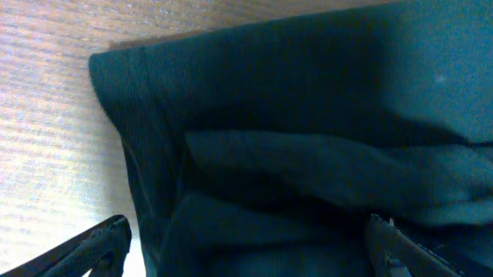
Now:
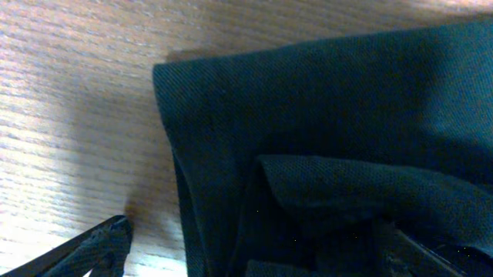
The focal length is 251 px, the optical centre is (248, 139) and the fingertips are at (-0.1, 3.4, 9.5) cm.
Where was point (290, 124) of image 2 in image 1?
[209, 102]
